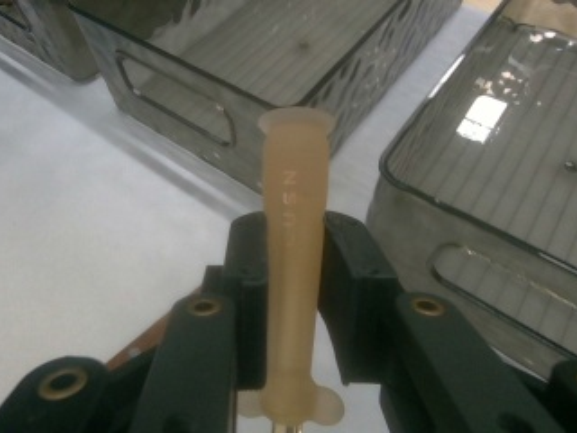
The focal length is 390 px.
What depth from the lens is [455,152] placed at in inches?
9.90

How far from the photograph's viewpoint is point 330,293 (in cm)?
8.4

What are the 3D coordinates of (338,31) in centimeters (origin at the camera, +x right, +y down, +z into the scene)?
(3.9, -14.6, 31.2)

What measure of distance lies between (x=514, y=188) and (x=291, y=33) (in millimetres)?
197

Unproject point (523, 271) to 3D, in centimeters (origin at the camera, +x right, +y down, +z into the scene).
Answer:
(7.8, 1.8, 13.7)

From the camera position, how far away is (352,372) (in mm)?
77

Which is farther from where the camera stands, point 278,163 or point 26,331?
point 26,331

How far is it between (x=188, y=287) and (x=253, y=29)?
219 millimetres

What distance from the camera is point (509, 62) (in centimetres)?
29.7

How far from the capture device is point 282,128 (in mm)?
84

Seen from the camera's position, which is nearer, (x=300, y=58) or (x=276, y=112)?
(x=276, y=112)

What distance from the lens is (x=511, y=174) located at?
0.244 metres

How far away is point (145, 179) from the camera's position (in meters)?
0.237

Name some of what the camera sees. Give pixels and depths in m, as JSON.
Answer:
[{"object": "plastic spoon", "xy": [293, 262], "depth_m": 0.084}]

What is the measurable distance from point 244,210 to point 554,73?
0.244m

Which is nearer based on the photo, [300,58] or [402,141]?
[402,141]

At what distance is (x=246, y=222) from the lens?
0.091 meters

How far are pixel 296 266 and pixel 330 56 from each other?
249mm
